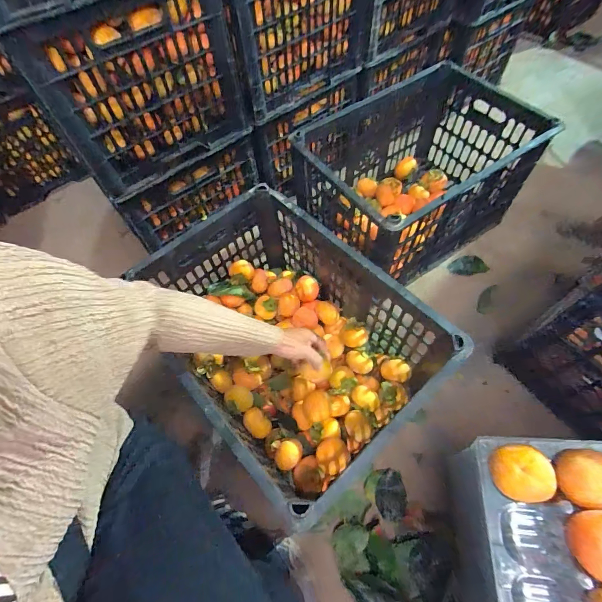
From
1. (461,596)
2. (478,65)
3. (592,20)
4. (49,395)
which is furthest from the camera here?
(592,20)

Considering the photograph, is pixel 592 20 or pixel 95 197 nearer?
pixel 95 197

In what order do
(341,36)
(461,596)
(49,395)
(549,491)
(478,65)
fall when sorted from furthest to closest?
(478,65), (341,36), (461,596), (549,491), (49,395)

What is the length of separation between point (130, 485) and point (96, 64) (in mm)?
606

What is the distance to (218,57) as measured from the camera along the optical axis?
25.39 inches

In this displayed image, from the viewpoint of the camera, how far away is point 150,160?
68.8 cm

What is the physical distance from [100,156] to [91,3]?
231 millimetres

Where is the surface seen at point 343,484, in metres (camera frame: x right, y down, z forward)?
(0.051, 0.222, 0.409)

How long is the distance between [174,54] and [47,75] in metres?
0.203

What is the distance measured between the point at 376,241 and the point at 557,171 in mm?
765

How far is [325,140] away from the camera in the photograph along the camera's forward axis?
38.12 inches

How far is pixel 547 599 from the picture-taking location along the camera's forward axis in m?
0.357

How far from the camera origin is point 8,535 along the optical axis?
0.209 m

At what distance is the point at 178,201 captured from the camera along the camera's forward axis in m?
0.795

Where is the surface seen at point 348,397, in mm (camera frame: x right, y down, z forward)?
(90, 184, 644)

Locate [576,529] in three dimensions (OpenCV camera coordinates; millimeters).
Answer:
(276, 229, 339)

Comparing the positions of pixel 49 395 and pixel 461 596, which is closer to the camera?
pixel 49 395

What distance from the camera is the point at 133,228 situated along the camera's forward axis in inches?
30.37

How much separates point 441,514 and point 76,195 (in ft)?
4.511

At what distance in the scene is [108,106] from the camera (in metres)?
0.579

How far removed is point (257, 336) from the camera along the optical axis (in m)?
0.516

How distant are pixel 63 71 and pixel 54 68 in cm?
1.2

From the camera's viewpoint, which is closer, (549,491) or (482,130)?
(549,491)
